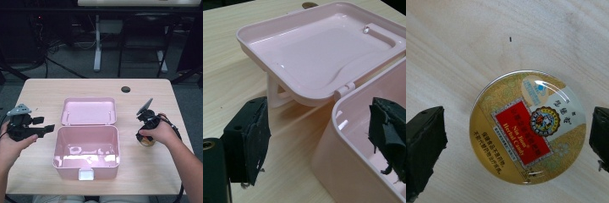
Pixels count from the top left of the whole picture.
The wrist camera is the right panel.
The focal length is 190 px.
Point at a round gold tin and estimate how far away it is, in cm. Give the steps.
Pixel: (527, 126)
Edges: (486, 168), (567, 86)
Apparent size = √((567 - 486)² + (168 - 86)²) = 115 px
True size ≈ 6.8 cm
Depth = focal length × true size / apparent size = 190 × 6.8 / 115 = 11.2 cm
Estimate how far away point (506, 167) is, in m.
0.115
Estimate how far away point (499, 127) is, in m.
0.111
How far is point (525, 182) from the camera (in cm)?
11.7
